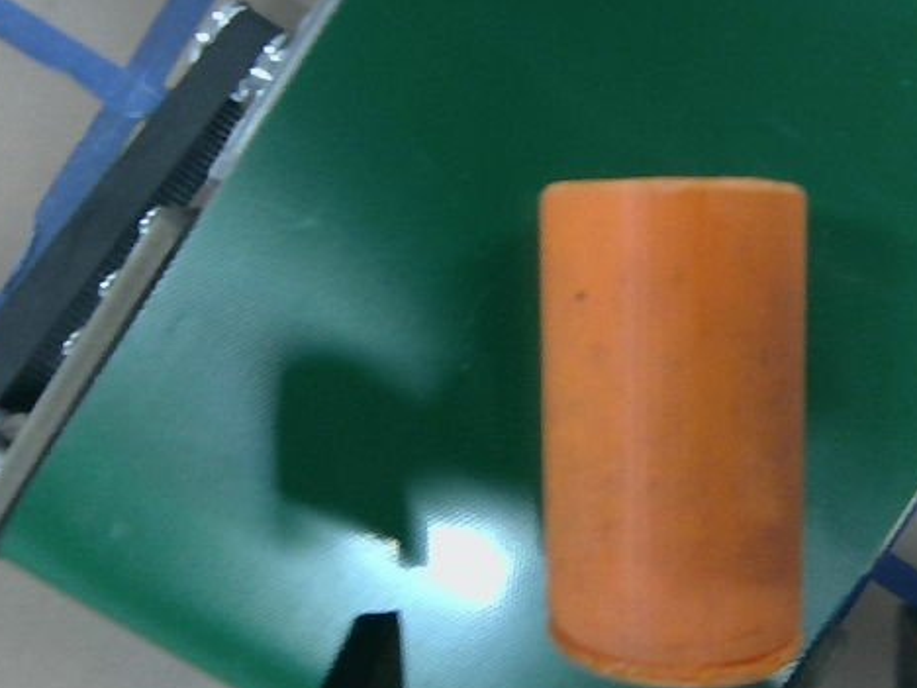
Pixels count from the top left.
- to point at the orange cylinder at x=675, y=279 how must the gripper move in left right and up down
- 0.4 cm right; 6.4 cm up
